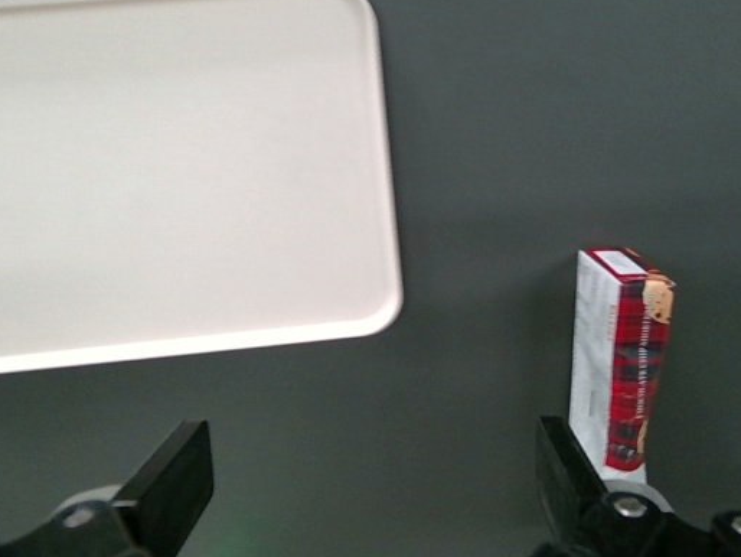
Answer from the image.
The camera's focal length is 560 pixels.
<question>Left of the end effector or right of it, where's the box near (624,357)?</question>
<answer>It's right for the box near (624,357).</answer>
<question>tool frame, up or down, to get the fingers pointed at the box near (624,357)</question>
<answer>Move the gripper down.</answer>
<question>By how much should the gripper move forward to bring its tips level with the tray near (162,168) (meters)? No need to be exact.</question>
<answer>Looks like 0.27 m.</answer>
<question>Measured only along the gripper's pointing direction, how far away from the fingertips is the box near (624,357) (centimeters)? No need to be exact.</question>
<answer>Still 22 cm.</answer>
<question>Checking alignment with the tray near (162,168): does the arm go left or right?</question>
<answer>Looks like left.</answer>
